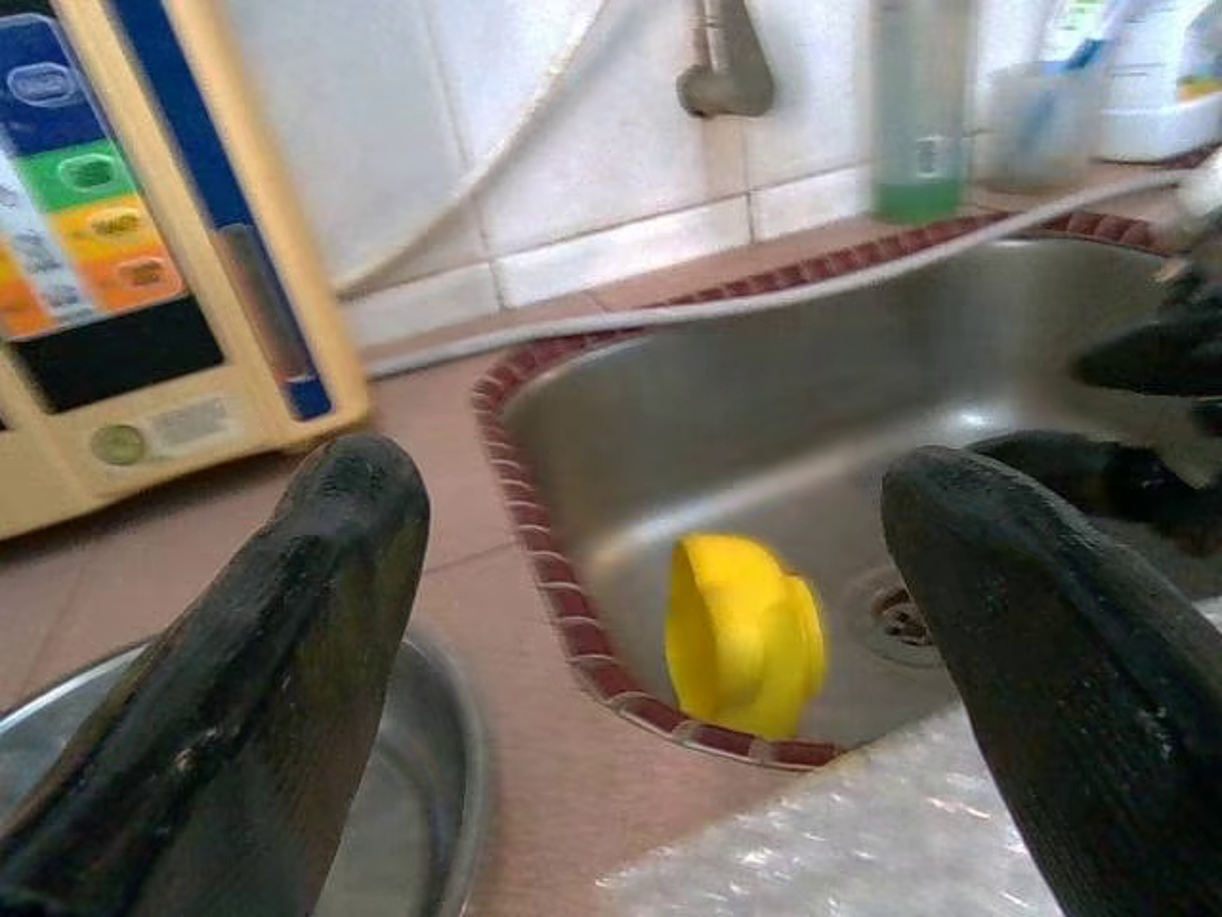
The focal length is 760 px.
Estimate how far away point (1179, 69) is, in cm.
50.9
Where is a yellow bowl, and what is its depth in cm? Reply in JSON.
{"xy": [745, 635], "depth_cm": 30.8}
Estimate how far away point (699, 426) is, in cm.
49.7
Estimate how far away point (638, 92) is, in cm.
48.7
